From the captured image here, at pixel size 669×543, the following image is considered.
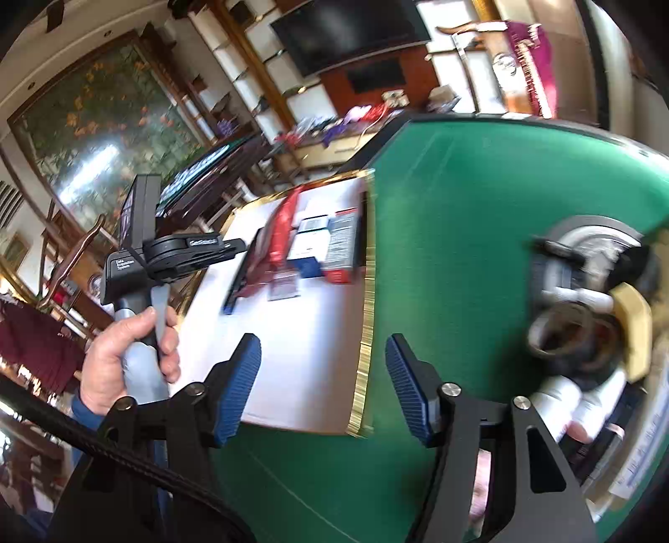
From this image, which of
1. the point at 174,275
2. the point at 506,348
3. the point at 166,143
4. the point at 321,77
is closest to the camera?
the point at 506,348

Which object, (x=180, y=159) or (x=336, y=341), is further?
(x=180, y=159)

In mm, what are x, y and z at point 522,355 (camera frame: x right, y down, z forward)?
(150, 60, 142)

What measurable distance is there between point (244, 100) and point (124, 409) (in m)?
2.970

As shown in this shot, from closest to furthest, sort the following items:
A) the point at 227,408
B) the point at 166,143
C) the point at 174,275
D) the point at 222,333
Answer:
1. the point at 227,408
2. the point at 174,275
3. the point at 222,333
4. the point at 166,143

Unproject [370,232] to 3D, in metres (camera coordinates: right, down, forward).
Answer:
(0.047, -0.042, 0.243)

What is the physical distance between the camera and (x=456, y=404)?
0.213 ft

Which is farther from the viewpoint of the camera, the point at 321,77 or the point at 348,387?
the point at 321,77

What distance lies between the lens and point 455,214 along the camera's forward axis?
0.865 feet

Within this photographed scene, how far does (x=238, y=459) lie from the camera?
18.3 centimetres

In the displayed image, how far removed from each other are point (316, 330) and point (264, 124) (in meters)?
2.861

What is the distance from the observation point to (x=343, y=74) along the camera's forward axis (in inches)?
66.85

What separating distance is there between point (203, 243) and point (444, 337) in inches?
8.49

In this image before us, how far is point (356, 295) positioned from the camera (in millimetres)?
250

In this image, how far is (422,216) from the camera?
0.285 meters

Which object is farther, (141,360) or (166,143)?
(166,143)

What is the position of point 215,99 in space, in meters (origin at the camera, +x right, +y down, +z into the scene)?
(-1.278, -2.138, 2.399)

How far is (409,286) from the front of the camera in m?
0.232

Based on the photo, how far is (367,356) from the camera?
169 millimetres

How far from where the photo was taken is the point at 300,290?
0.281 metres

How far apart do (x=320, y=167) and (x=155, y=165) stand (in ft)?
5.777

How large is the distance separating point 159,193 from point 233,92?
116.82 inches

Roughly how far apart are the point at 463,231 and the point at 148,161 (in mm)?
2926
